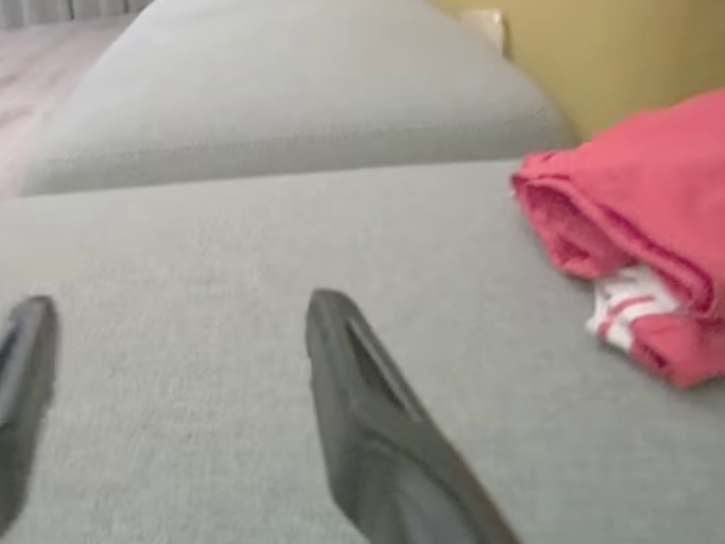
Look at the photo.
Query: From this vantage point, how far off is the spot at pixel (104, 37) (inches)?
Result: I'd estimate 120.3 in.
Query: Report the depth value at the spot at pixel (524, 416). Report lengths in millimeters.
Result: About 267 mm.
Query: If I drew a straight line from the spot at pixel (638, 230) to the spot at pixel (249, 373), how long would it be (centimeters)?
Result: Roughly 15.7 cm in a straight line.
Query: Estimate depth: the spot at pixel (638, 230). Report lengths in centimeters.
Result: That's 30.7 cm.
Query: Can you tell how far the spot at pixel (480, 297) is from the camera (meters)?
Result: Roughly 0.330 m from the viewpoint.
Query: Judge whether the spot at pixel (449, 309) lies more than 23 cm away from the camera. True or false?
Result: True
